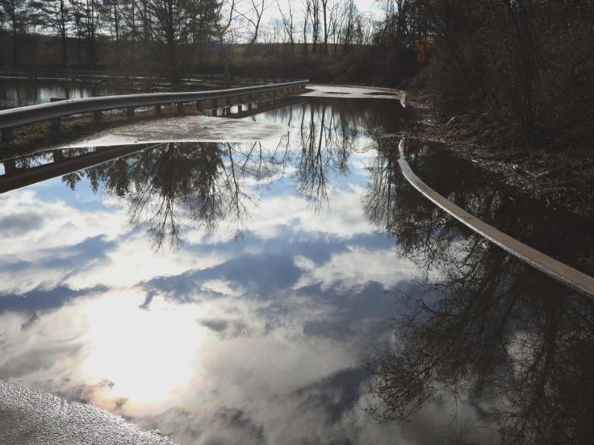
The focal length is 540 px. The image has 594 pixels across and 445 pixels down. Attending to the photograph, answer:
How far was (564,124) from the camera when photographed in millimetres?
11181

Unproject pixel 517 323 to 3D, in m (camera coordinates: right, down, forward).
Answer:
(1.84, 0.84, 4.49)

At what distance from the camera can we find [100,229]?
6.88 meters

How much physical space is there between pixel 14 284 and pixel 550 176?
8.76 m

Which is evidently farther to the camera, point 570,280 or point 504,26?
point 504,26

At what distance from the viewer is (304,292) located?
16.9 ft

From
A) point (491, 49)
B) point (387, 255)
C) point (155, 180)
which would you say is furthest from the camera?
point (491, 49)

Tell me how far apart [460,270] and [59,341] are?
3926mm

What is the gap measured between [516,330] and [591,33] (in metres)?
9.26

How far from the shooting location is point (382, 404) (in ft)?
11.1

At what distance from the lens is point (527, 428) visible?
10.3 ft

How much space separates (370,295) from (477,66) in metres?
17.0

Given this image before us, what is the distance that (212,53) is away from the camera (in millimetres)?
56394

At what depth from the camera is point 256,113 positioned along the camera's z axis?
25068 mm

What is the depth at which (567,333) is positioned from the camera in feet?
14.1

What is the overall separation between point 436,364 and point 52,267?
12.9 ft

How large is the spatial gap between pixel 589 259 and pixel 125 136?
1244 cm

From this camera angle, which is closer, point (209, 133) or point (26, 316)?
point (26, 316)

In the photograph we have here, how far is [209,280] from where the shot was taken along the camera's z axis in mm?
5292

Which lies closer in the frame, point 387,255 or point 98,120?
point 387,255

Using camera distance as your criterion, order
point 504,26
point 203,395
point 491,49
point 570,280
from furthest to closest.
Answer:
1. point 491,49
2. point 504,26
3. point 570,280
4. point 203,395

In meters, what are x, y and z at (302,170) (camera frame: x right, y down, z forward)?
(0.11, -1.14, 11.72)

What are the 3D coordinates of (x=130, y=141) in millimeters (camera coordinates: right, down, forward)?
(-4397, -2141, 14148)
